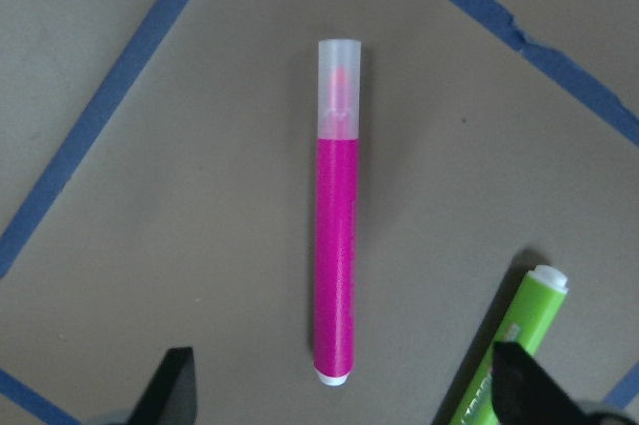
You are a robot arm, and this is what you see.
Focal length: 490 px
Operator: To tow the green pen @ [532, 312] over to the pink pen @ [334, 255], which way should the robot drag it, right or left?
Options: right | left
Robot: left
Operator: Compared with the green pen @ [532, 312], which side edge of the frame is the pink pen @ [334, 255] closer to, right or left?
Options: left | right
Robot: left
